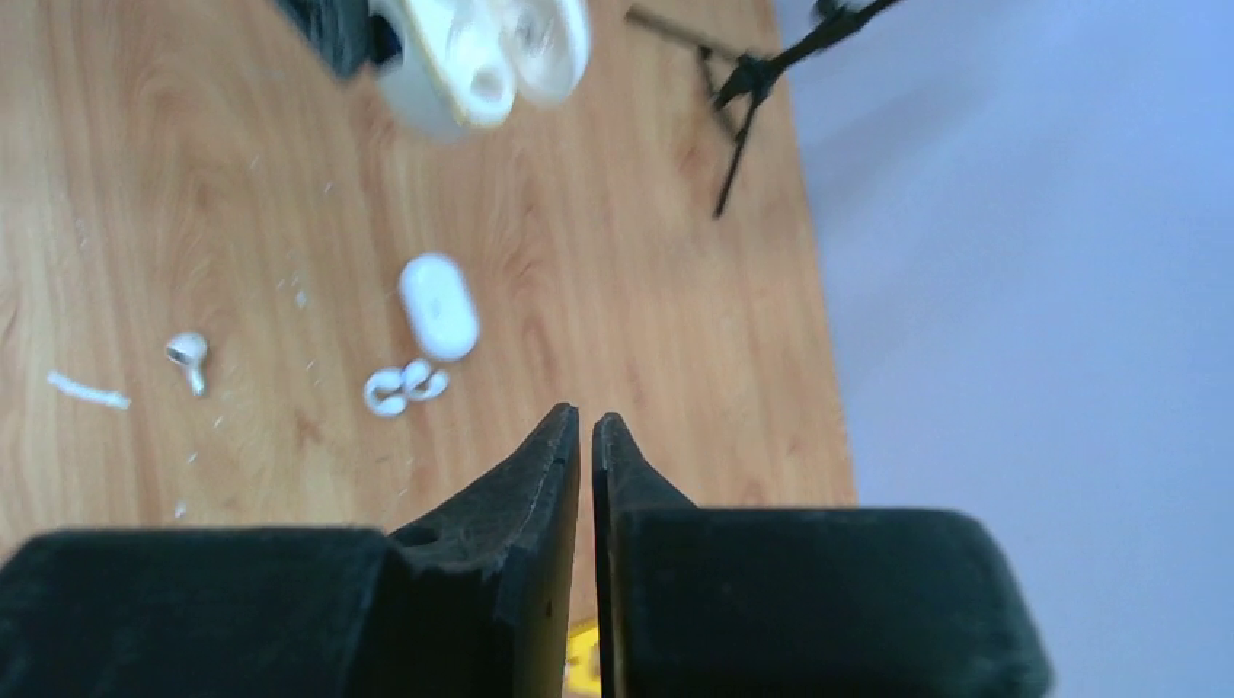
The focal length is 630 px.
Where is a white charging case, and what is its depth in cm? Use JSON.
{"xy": [434, 294], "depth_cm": 38.4}
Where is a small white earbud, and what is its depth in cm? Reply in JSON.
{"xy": [186, 348], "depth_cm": 32.5}
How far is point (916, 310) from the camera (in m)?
0.577
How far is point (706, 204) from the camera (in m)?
0.561
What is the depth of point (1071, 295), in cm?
47.8
